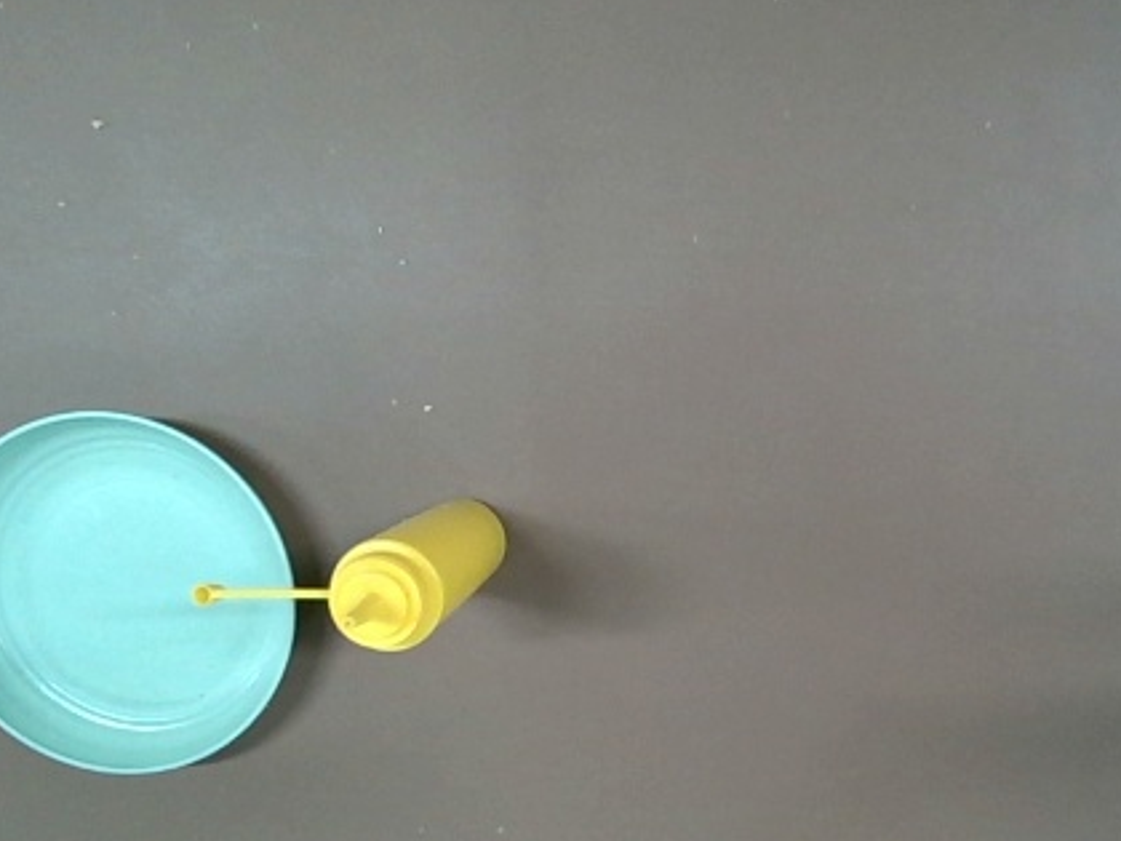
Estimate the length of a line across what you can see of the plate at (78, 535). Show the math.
Real size ≈ 19.7 cm
Opposite edges: (110, 415), (110, 772)
Apparent size = 772 − 415 = 357 px
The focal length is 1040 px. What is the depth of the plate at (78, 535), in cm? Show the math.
Depth = focal length × real size / apparent size = 1040 × 19.7 / 357 = 57.4 cm
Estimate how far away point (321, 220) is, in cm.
54.1
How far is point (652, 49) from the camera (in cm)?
52.5
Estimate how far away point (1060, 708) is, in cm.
57.3
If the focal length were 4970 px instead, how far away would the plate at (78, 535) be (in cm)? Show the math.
Depth = focal length × real size / apparent size = 4970 × 19.7 / 357 = 274.3 cm
